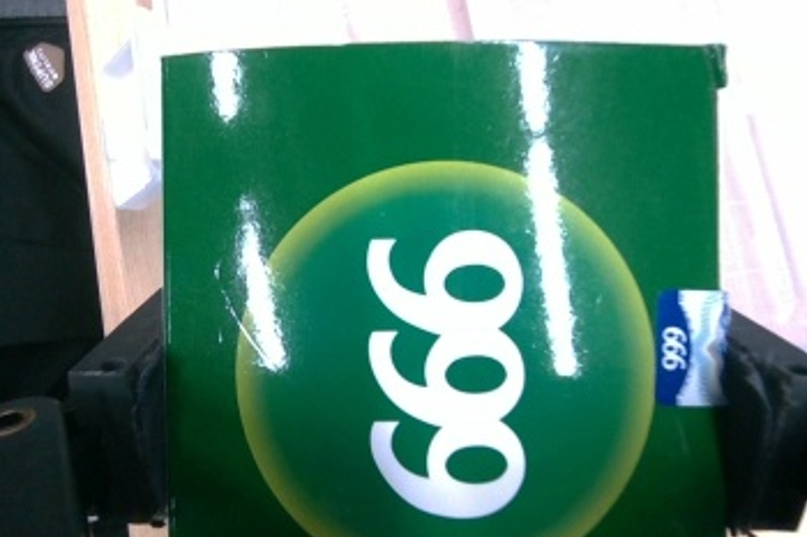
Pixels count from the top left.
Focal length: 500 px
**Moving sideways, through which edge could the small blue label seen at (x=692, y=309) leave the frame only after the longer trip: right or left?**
Left.

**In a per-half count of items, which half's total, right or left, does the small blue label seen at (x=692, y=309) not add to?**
Left.

